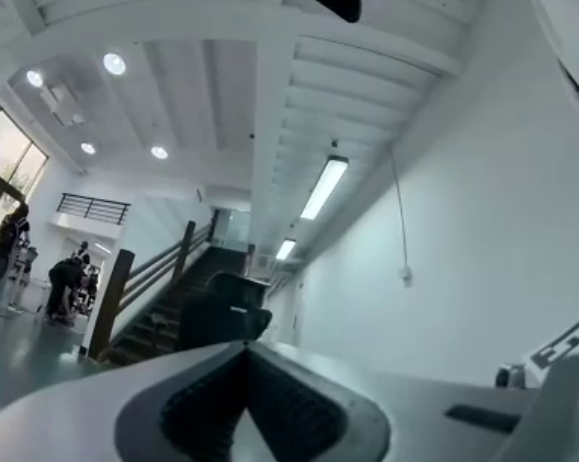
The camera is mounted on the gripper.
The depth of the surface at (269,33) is 1.11 metres.
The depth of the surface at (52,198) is 4.57 metres.
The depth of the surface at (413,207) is 1.67 metres.
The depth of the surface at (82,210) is 5.17 metres.
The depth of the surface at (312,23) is 1.06 metres.
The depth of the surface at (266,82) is 1.43 metres.
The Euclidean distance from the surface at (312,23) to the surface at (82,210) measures 7.59 metres.
